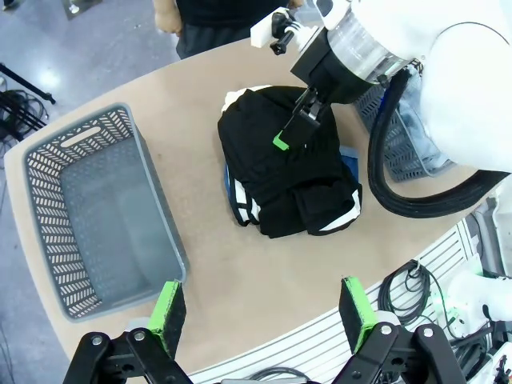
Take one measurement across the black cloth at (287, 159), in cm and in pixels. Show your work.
True span ≈ 25.7 cm
Opposite edges: (261, 89), (315, 234)
Span in the image = √((315 - 261)² + (234 - 89)²) = 155 px
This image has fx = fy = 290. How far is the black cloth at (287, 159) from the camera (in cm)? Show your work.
Depth = focal length · true span / span in the image = 290 · 25.7 / 155 = 48.1 cm
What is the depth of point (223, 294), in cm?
50.7
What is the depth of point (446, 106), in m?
0.165
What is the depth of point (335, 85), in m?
0.293
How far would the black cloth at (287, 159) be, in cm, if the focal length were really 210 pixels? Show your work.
Depth = focal length · true span / span in the image = 210 · 25.7 / 155 = 34.8 cm
